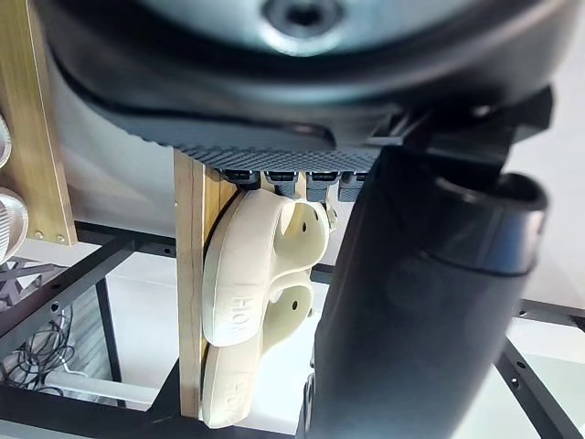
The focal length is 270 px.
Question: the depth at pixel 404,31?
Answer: The camera is 38 mm from pixel 404,31.

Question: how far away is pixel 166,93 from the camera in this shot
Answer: Somewhere near 46 mm.

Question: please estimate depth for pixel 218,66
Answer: It's roughly 43 mm from the lens.

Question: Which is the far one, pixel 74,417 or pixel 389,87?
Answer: Pixel 74,417, it's more distant.

